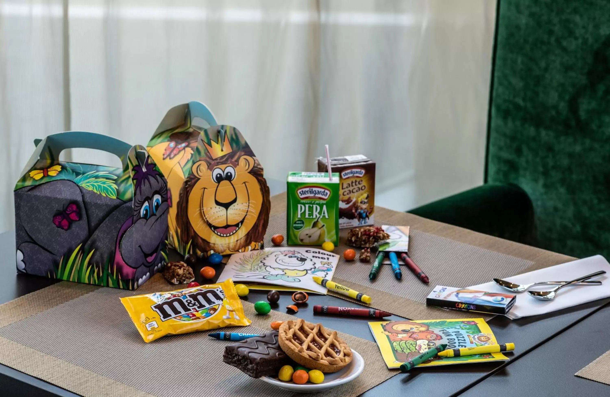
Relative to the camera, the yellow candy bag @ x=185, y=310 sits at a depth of 106 centimeters.
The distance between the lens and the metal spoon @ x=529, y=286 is 114 centimeters.
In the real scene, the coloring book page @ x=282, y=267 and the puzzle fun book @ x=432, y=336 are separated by 23 centimeters, point to point.
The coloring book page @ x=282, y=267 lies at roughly 119 centimeters from the camera.
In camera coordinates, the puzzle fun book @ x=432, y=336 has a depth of 103 centimeters.
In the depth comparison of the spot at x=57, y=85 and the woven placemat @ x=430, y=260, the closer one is the woven placemat @ x=430, y=260.
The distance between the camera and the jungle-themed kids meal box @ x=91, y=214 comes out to 112 centimeters.
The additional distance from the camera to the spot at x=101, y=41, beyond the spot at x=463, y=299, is 48 centimeters.
